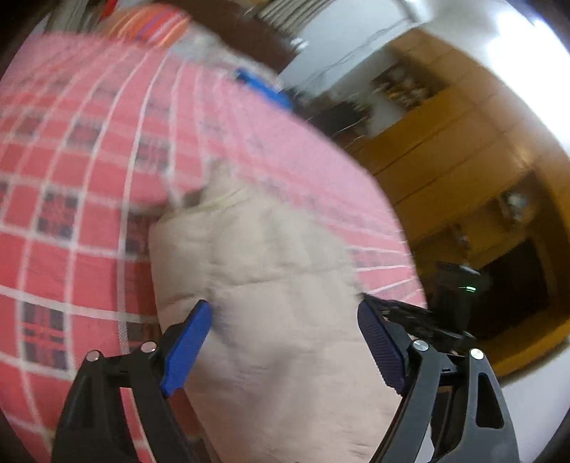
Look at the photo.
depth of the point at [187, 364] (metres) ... 0.084
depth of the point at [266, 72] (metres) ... 1.813
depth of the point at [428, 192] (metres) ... 1.412
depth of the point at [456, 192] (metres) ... 1.238
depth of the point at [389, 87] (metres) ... 2.100
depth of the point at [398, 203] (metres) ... 1.597
